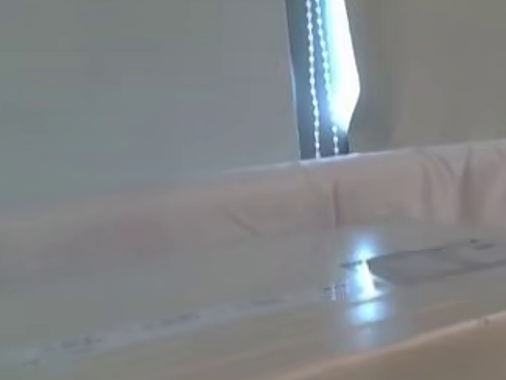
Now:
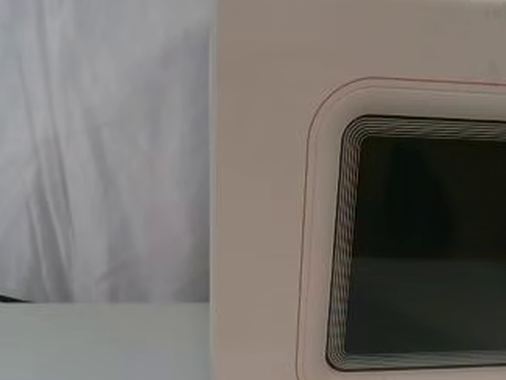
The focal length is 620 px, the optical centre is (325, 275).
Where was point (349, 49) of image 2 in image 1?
out of view
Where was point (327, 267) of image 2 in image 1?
out of view
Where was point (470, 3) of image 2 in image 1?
out of view
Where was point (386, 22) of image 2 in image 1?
out of view
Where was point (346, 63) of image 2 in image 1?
out of view
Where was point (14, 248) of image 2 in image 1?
out of view
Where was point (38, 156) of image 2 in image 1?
out of view
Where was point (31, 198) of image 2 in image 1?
out of view
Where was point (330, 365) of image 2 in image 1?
out of view
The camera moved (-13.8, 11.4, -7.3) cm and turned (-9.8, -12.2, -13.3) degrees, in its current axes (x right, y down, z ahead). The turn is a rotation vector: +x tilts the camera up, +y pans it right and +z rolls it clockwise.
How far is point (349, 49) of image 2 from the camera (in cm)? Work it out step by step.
In image 1: out of view, so can't triangulate
Estimated depth ≈ 23.9 cm
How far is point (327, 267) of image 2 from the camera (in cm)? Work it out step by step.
In image 1: out of view, so can't triangulate
Estimated depth ≈ 27.9 cm
